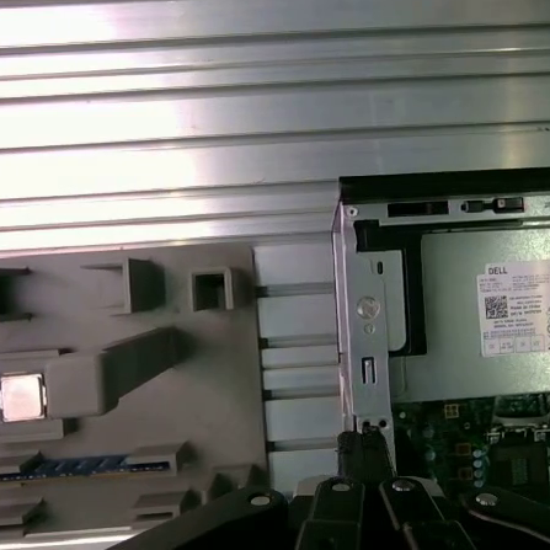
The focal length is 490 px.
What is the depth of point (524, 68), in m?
0.39
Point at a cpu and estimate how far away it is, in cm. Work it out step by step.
Position in the image: (21, 395)
Edge pixels: (22, 374), (22, 420)
Size in the image = 420 - 374 = 46 px
Real size ≈ 3.3 cm
Distance from the camera = focal length * real size / size in the image = 490 * 3.3 / 46 = 35.2 cm
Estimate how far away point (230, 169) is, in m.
0.38
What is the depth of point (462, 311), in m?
0.22
